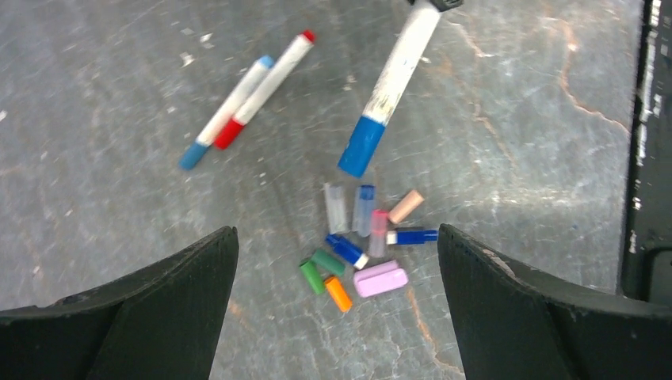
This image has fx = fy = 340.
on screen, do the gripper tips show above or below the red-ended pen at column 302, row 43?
below
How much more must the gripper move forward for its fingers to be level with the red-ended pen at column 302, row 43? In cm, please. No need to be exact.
18
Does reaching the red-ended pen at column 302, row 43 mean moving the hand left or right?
left
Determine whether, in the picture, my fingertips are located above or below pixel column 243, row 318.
above
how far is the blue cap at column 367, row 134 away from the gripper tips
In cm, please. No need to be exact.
6
